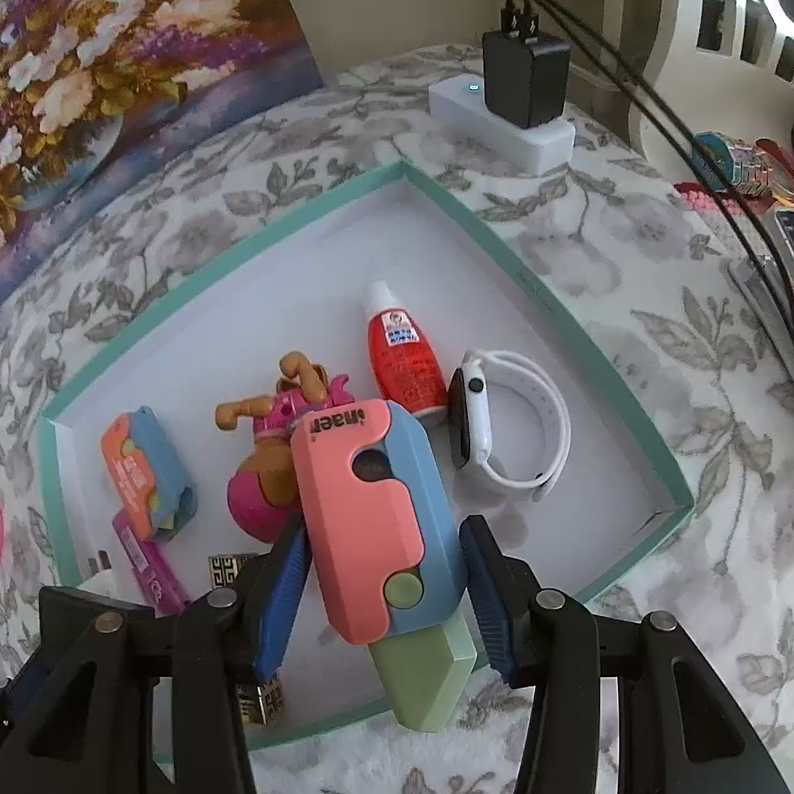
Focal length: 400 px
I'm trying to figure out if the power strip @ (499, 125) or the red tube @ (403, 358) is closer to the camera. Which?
red tube
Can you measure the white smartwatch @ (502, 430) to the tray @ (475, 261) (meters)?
0.093
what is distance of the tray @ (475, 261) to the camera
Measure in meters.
0.196
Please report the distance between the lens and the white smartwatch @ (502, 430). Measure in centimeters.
16.8
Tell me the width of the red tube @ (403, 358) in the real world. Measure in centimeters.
2.7
